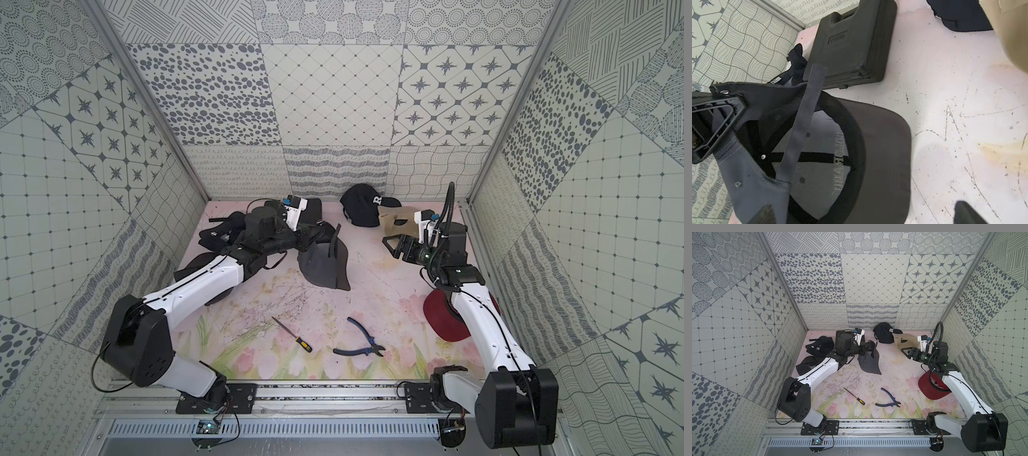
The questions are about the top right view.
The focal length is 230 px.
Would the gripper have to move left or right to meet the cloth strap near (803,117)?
left
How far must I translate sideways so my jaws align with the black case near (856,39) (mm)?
left by 15mm
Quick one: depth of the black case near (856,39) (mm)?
471mm
